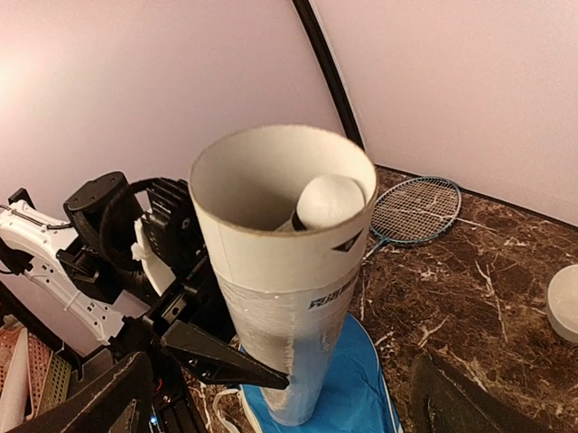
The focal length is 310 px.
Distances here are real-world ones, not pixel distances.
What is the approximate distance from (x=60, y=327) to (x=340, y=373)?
0.685m

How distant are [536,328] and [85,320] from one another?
0.709 meters

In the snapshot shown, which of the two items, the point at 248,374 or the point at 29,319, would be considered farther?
the point at 29,319

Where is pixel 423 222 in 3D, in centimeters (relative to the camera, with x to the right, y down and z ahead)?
(29.7, 1.1, 60.1)

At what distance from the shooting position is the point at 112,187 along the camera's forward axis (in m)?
0.220

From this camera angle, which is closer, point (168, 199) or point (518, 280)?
point (168, 199)

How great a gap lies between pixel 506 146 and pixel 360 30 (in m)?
0.417

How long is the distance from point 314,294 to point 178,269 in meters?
0.118

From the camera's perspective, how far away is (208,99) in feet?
2.173

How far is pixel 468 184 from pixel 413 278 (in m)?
0.301

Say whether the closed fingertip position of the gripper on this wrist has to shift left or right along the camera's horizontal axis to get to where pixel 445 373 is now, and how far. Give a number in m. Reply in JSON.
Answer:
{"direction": "right", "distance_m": 0.048}

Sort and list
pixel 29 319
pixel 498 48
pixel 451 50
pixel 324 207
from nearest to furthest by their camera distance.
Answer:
1. pixel 324 207
2. pixel 498 48
3. pixel 451 50
4. pixel 29 319

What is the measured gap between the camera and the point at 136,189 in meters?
0.231

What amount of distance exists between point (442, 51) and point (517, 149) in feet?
0.788

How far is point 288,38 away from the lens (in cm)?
70.9

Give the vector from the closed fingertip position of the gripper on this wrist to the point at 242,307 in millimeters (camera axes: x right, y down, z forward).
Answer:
(-16, -14, 32)

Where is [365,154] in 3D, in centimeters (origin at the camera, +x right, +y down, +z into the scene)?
(3.2, -2.4, 11.4)

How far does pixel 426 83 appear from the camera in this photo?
57.2cm

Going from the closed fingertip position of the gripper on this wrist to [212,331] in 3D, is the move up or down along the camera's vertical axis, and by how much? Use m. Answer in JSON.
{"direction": "down", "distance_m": 0.035}

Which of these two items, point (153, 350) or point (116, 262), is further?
point (153, 350)

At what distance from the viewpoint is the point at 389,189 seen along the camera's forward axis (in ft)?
2.405

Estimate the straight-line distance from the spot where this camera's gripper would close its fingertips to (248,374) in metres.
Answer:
0.093

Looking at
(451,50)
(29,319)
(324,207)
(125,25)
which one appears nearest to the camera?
(324,207)

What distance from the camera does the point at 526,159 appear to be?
0.461m

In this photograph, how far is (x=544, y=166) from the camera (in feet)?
1.414

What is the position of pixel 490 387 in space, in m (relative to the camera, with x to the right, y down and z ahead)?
(0.279, 0.226, 0.302)

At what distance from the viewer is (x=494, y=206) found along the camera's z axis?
1.783 feet
